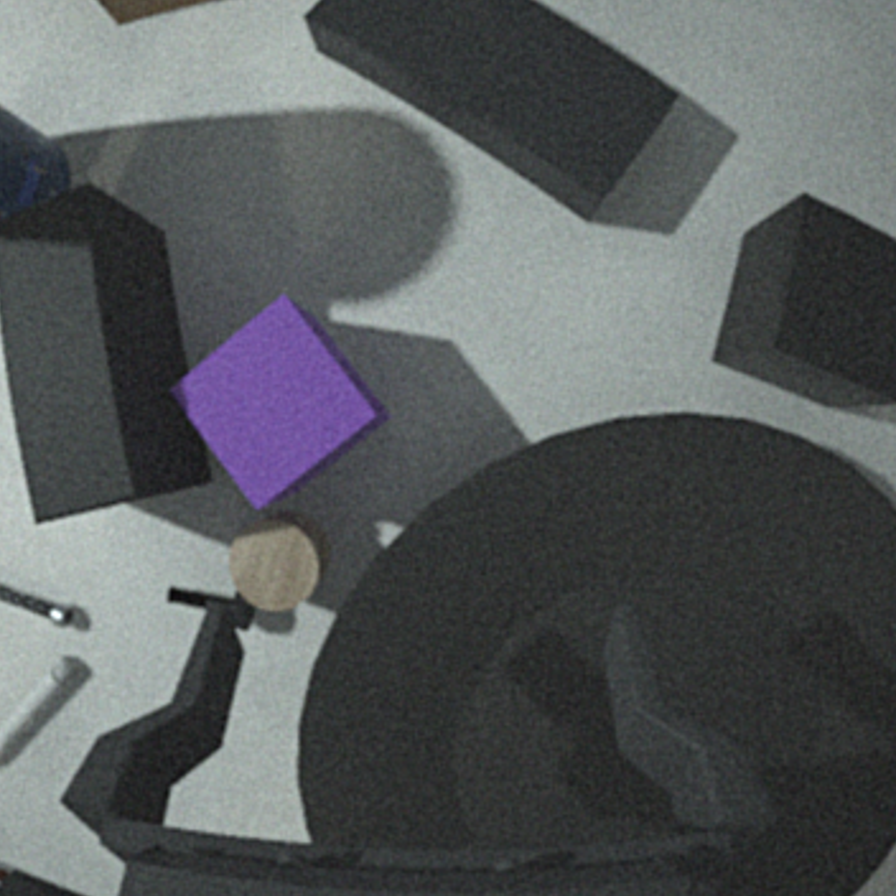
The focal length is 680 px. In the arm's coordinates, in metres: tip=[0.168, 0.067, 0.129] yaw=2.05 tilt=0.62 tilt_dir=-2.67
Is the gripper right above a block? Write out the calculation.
Block: at (278, 403)
Where the gripper would land if lowered straight down: (430, 579)
Error right in the picture ≈ -0.037 m
Error up in the picture ≈ 0.052 m
Picture right, in the arm's axes = (cos(yaw), sin(yaw)) = (cos(2.05), sin(2.05)) = (-0.461, 0.887)
Picture up, in the arm's axes = (-sin(yaw), cos(yaw)) = (-0.887, -0.461)
Move = error right × picture right + error up × picture up = -0.037 × (-0.461, 0.887) + 0.052 × (-0.887, -0.461) = (-0.029, -0.057) m
Target = tip + move = (0.168, 0.067) + (-0.029, -0.057) = (0.139, 0.010) m
Length of the move = √((-0.029)² + (-0.057)²) = 0.064 m
Lined up (within 0.02 m)? 0.064 ≥ 0.02, so no
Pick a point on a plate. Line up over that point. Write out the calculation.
Plate: at (736, 632)
Where the gripper would land if lowered straight down: (430, 579)
Error right in the picture ≈ 0.102 m
Error up in the picture ≈ -0.025 m
Picture right, in the arm's axes = (cos(yaw), sin(yaw)) = (cos(2.05), sin(2.05)) = (-0.461, 0.887)
Picture up, in the arm's axes = (-sin(yaw), cos(yaw)) = (-0.887, -0.461)
Move = error right × picture right + error up × picture up = 0.102 × (-0.461, 0.887) + (-0.025) × (-0.887, -0.461) = (-0.025, 0.102) m
Target = tip + move = (0.168, 0.067) + (-0.025, 0.102) = (0.143, 0.169) m
Length of the move = √((-0.025)² + 0.102²) = 0.105 m
Lined up before moving (within 0.02 m)? 0.105 ≥ 0.02, so no
